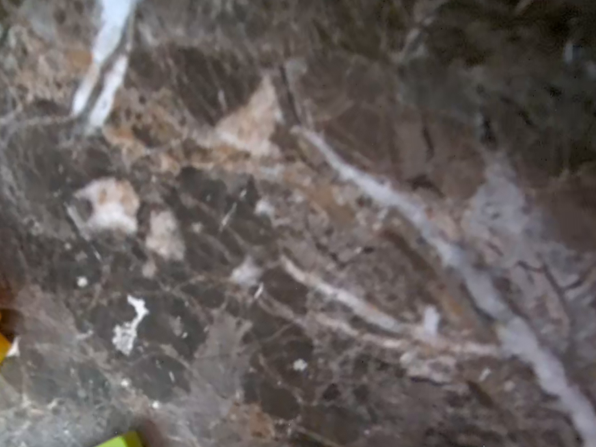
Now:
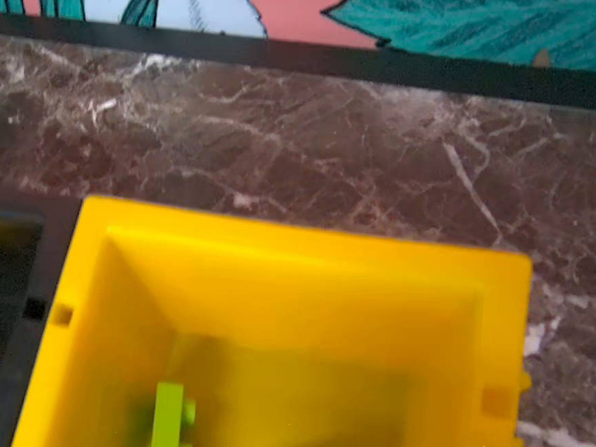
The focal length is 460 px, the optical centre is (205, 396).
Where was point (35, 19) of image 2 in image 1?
out of view
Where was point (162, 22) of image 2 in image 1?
out of view
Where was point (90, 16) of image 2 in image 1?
out of view
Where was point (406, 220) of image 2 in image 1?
out of view
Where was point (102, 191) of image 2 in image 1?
out of view
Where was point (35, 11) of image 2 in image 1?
out of view
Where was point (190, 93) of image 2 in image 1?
out of view
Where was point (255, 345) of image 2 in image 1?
out of view
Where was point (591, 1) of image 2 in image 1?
out of view
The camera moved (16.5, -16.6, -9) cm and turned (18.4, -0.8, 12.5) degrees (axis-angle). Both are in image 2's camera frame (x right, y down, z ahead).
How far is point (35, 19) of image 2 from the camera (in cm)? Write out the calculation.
Match in image 1: out of view, so can't triangulate
Depth by eye ≈ 29.3 cm
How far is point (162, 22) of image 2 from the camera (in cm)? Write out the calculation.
Match in image 1: out of view, so can't triangulate
Depth by eye ≈ 27.0 cm
